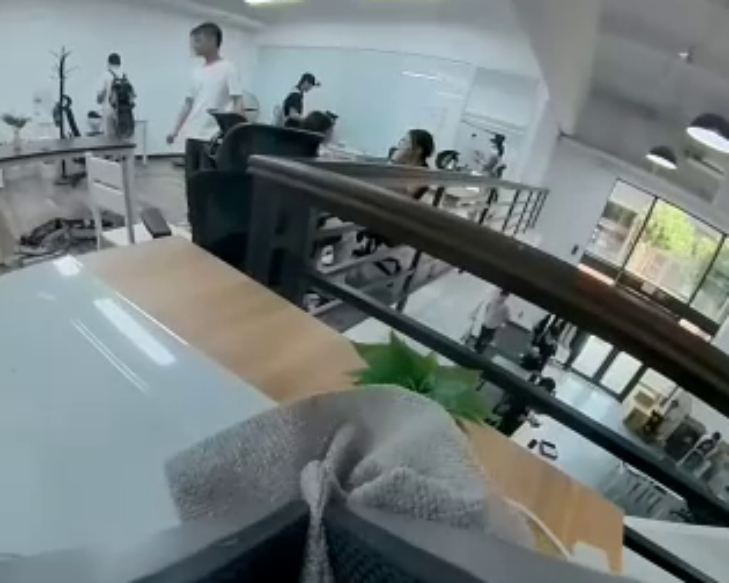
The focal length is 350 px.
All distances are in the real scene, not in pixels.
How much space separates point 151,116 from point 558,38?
562.4 cm

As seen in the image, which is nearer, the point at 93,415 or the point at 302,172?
the point at 93,415

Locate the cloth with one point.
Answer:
[362,452]

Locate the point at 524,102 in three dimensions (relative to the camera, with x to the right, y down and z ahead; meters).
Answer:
(2.138, -2.526, 4.358)

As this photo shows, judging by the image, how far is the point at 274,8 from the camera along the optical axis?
520.1 cm

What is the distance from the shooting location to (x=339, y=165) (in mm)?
1083

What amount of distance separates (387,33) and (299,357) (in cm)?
574.5

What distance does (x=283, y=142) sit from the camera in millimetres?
1026

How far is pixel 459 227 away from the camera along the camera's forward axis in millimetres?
684

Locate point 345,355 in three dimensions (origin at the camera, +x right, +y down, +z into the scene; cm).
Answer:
(-3.4, 11.9, 65.3)

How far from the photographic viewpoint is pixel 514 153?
461.3cm

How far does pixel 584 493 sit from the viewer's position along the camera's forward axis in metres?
0.476

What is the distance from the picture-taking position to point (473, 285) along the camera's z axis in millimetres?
3260

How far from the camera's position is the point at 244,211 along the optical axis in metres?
1.098

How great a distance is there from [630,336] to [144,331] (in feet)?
2.819

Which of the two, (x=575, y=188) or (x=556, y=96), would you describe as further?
(x=575, y=188)

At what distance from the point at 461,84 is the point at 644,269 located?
496.6 cm

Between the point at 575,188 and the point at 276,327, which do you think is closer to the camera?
the point at 276,327
